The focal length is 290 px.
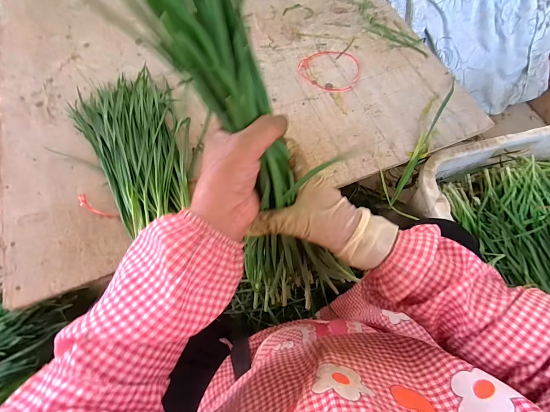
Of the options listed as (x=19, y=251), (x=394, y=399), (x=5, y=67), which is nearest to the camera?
(x=394, y=399)

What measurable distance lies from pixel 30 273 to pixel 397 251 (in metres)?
0.55

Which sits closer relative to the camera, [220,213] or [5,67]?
[220,213]

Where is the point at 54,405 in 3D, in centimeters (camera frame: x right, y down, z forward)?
(-13.9, 12.6, 18.1)

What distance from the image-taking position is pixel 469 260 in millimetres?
251

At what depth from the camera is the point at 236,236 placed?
0.24m

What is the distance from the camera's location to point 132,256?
227 mm

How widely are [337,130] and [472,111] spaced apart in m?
0.27

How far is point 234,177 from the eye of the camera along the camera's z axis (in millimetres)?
223

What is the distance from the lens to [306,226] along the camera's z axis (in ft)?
0.87

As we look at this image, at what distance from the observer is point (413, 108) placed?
576 mm

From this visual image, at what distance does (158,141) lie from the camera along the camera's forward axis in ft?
1.71

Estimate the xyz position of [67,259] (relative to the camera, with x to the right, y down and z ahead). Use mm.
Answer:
(-342, 88, 473)

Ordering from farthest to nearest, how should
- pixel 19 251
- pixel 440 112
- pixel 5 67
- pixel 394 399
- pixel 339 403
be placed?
pixel 5 67 → pixel 440 112 → pixel 19 251 → pixel 394 399 → pixel 339 403

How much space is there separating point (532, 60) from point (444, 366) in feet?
3.70

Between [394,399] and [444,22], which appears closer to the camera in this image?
[394,399]

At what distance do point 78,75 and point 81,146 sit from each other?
0.670 feet

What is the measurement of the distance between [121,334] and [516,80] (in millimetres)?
1290

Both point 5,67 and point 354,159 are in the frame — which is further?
point 5,67

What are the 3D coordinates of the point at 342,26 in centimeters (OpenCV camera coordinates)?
(15.9, -42.2, 67.2)

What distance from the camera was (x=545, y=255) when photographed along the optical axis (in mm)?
521

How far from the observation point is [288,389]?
255 mm

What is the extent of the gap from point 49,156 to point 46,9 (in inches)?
18.08
